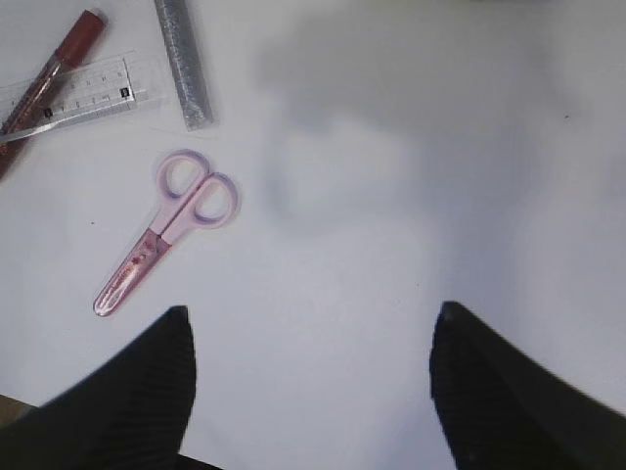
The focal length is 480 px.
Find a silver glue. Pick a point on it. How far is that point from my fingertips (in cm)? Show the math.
Where the fingertips would meet: at (310, 317), depth ≈ 12.1 cm
Silver glue: at (183, 64), depth ≈ 28.1 cm
Forward = object depth − fingertip depth = 28.1 − 12.1 = 16.0 cm
Right of the fingertips ≈ -7.6 cm
Down from the fingertips ≈ -11.4 cm
Straight-line distance = √(forward² + right² + down²) = √(16.0² + (-7.6)² + (-11.4)²) = 21.1 cm
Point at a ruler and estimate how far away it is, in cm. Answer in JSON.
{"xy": [68, 98], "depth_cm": 28.8}
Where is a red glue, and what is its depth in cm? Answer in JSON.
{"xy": [49, 79], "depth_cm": 28.8}
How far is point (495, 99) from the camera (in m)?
0.276
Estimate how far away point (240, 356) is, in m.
0.314
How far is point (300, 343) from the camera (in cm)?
30.8
